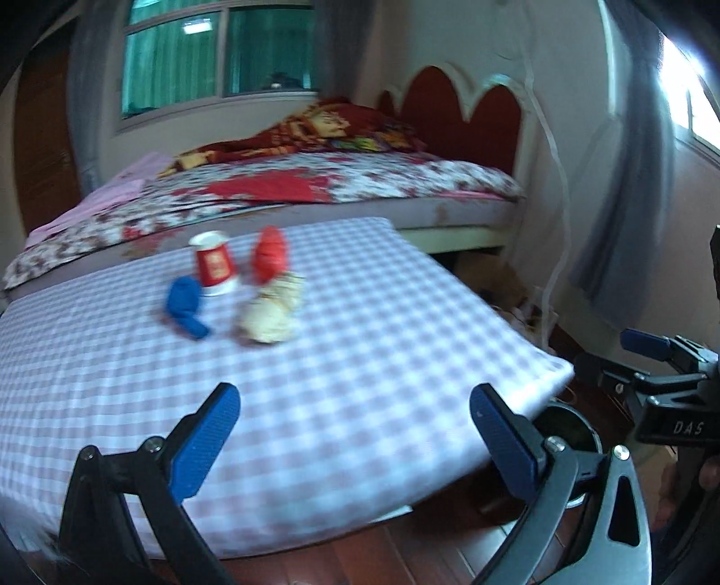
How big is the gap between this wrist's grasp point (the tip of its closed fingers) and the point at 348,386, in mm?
133

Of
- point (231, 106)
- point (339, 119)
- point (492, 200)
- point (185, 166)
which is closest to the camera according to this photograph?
point (492, 200)

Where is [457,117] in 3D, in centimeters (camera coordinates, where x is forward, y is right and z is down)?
(105.4, 52.6, -93.7)

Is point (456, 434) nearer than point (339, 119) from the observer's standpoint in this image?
Yes

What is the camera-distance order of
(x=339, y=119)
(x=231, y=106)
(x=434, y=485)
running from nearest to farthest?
(x=434, y=485) → (x=339, y=119) → (x=231, y=106)

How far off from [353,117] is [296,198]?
0.996 metres

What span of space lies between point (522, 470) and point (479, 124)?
1.360 metres

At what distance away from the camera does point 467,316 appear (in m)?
0.340

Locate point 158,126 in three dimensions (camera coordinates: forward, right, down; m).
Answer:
(1.258, -1.346, -1.258)

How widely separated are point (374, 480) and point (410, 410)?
74mm

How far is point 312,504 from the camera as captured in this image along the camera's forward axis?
0.547 ft

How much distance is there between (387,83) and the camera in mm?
1510

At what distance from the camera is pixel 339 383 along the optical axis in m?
0.261

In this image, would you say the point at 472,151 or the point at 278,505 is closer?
the point at 278,505

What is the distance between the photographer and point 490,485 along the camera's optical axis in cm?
50.5

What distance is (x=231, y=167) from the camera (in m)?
0.895

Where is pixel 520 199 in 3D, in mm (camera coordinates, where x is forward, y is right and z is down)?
(897, 684, -433)

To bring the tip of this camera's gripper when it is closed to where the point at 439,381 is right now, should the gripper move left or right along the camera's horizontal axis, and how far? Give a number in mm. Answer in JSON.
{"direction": "right", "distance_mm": 89}

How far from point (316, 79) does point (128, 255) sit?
6.340 ft

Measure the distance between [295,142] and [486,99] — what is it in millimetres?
1003

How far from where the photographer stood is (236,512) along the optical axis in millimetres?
153

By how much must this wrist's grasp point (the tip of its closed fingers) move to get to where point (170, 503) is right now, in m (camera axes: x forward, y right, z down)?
(-0.087, -0.044, 0.013)

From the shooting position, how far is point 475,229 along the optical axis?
2.983ft

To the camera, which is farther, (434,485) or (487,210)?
(487,210)

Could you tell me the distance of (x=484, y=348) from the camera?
0.293m

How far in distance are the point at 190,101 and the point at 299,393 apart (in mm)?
2143

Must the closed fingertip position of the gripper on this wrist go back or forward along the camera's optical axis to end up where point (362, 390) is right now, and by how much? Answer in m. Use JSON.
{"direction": "forward", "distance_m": 0.123}
